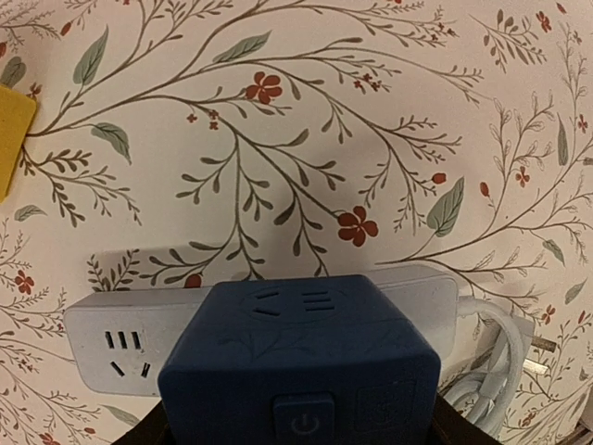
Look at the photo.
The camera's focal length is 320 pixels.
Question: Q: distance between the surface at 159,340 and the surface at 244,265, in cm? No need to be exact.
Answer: Roughly 5 cm.

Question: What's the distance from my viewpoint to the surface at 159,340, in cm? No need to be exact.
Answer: 11 cm.

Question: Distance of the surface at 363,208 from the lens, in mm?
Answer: It's 143 mm away.

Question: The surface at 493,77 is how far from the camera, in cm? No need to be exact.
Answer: The depth is 15 cm.

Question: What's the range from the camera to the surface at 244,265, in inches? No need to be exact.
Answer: Its depth is about 5 in.

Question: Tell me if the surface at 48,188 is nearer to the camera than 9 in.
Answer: yep

